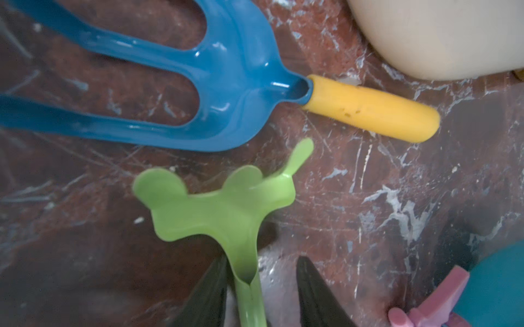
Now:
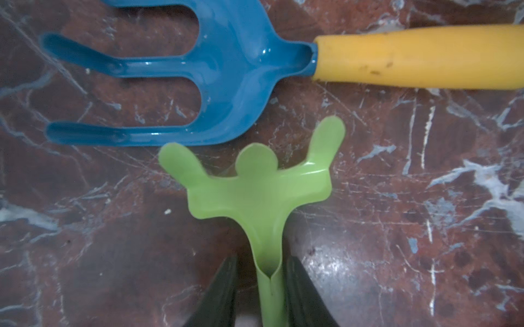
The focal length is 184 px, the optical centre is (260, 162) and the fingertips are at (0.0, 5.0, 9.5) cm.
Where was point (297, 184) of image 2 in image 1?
[271, 192]
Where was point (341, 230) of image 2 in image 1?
[305, 236]
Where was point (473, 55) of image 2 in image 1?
[399, 118]
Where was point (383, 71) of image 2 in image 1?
[352, 115]
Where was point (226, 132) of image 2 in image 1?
[220, 142]
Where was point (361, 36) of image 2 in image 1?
[343, 85]
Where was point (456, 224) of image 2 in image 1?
[374, 230]
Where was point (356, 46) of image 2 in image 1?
[339, 92]
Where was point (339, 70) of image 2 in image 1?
[325, 107]
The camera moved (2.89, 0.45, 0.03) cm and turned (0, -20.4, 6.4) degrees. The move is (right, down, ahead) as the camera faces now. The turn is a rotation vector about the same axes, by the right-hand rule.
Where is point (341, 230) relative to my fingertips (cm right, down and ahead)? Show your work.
In image 1: (305, 236)
Lens distortion: small
With the camera's turn undone = (305, 236) rotated by (0, 20.4, -6.4) degrees = (395, 239)
Parallax in x = 395 - 341 = 54 px
Pixels from centre = 395 - 260 = 135 px
Depth = (focal length × move right - pixels from centre × move ahead) / parallax = (184 × 2.89 - 135 × 0.03) / 54 = (531.76 - 4.05) / 54 = 527.71 / 54 = 9.8 cm
Right of the camera ≈ 4.3 cm
Down from the camera ≈ 3.4 cm
Offset = (right, down, depth) - fingertips = (4.3, 3.4, 9.8) - (0.0, 5.0, 9.5) = (4.3, -1.6, 0.3) cm
Between the fingers? maybe
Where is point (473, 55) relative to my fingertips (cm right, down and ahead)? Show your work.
In image 1: (399, 118)
Lens distortion: small
With the camera's turn undone = (399, 118) rotated by (0, 20.4, -6.4) degrees = (538, 70)
Parallax in x = 538 - 473 = 65 px
Pixels from centre = 538 - 260 = 278 px
Depth = (focal length × move right - pixels from centre × move ahead) / parallax = (184 × 2.89 - 278 × 0.03) / 65 = (531.76 - 8.34) / 65 = 523.42 / 65 = 8.1 cm
Right of the camera ≈ 9.4 cm
Down from the camera ≈ -4.4 cm
Offset = (right, down, depth) - fingertips = (9.4, -4.4, 8.1) - (0.0, 5.0, 9.5) = (9.4, -9.4, -1.4) cm
Between the fingers? no
